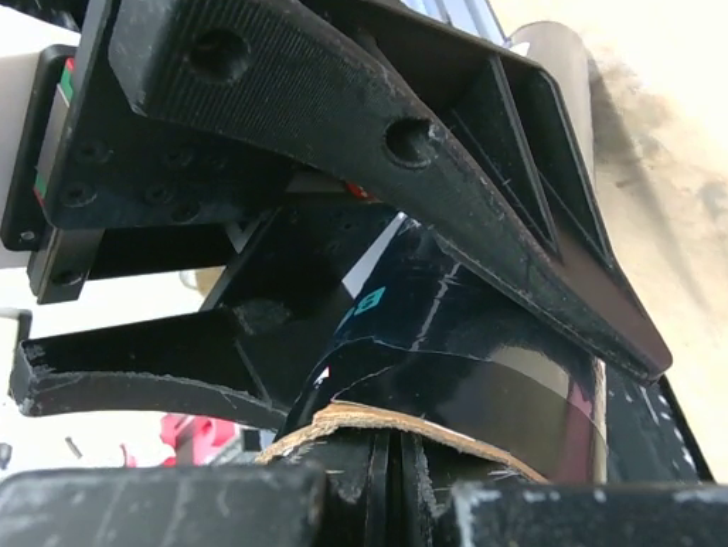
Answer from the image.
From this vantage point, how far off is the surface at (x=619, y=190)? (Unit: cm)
36 centimeters
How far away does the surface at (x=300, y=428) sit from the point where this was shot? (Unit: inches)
4 inches
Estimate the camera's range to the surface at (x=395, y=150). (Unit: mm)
94 millimeters
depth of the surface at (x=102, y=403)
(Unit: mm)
136 millimeters
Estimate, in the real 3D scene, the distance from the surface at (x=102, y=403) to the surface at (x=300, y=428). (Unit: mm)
66 millimeters
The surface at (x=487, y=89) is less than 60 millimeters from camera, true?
no
